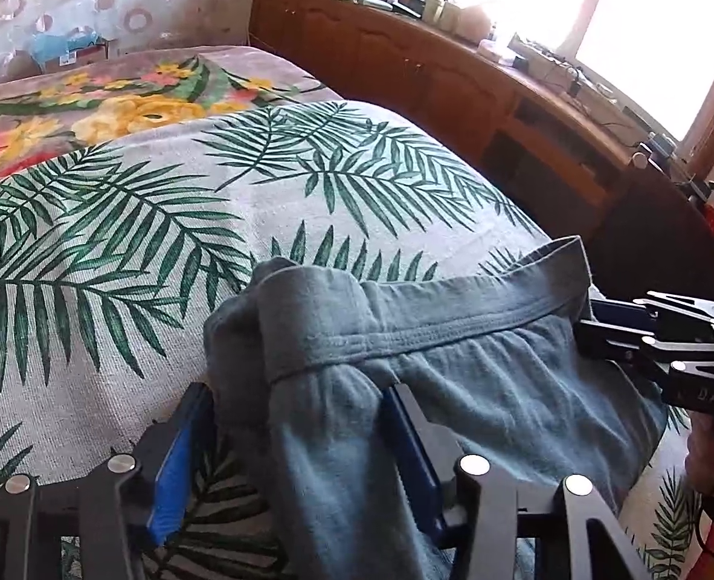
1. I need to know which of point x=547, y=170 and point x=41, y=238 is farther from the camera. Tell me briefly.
Between point x=547, y=170 and point x=41, y=238, the greater distance from the camera belongs to point x=547, y=170.
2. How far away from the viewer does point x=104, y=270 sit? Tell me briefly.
In camera coordinates, point x=104, y=270 has a depth of 13.4 centimeters.
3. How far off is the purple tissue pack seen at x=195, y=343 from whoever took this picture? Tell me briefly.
I don't see a purple tissue pack.
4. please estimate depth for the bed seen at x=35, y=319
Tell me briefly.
The bed seen at x=35, y=319 lies at roughly 10.9 centimeters from the camera.
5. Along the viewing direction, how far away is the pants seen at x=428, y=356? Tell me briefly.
The estimated depth of the pants seen at x=428, y=356 from the camera is 13.3 centimeters.
